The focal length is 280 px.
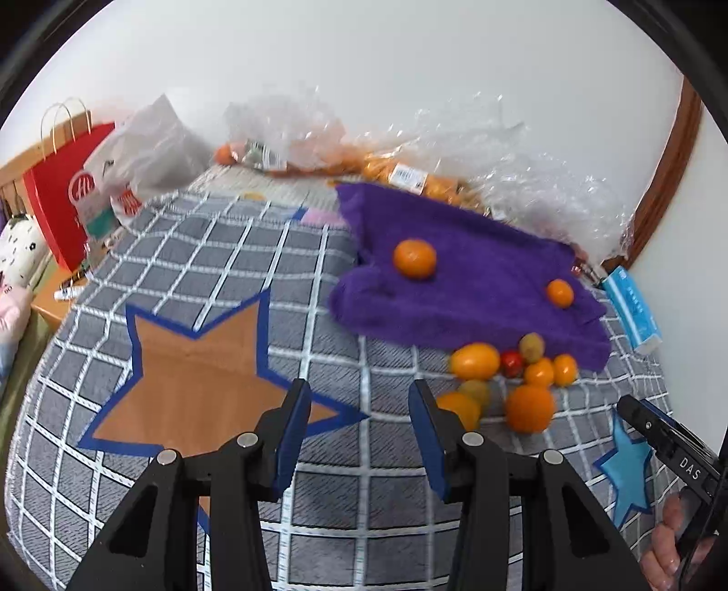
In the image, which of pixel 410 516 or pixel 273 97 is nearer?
pixel 410 516

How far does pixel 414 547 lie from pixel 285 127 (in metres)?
0.447

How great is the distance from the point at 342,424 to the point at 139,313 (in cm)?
18.2

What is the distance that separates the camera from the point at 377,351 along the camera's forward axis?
0.212m

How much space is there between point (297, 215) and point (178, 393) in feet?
0.765

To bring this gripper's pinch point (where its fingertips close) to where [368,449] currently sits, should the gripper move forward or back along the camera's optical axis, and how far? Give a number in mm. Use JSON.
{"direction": "forward", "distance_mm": 26}

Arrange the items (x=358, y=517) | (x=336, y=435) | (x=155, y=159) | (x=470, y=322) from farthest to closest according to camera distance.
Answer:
1. (x=155, y=159)
2. (x=470, y=322)
3. (x=336, y=435)
4. (x=358, y=517)

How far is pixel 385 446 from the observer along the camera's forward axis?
0.161 m

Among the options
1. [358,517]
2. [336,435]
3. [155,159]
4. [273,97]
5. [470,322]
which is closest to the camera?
[358,517]

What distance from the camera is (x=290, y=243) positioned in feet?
0.885

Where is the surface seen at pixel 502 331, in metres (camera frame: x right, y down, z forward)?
(0.119, 0.013, 0.211)

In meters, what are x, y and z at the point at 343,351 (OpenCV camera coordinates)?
(-0.011, 0.026, 0.199)

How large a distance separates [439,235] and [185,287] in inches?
11.72

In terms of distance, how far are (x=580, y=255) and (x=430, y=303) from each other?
41.4cm

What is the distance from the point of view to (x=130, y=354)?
15.2 centimetres

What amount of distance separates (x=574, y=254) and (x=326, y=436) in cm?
48.7

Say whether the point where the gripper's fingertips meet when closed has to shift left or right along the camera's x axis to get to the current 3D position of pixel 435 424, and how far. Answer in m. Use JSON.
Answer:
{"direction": "right", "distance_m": 0.024}

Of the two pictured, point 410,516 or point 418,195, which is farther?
point 418,195

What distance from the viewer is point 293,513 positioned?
12.3cm

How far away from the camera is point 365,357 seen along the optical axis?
0.672ft

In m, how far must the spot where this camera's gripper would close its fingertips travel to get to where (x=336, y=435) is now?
0.050

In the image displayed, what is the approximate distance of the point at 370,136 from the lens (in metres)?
0.409

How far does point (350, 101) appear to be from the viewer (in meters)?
0.383

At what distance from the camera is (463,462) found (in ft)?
0.221

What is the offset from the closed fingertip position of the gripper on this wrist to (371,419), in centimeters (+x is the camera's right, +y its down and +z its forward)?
(0.8, 3.2, 4.1)

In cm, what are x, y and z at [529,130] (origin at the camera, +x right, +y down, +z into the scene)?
(32.9, -35.8, 37.5)

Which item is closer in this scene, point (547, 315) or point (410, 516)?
point (410, 516)
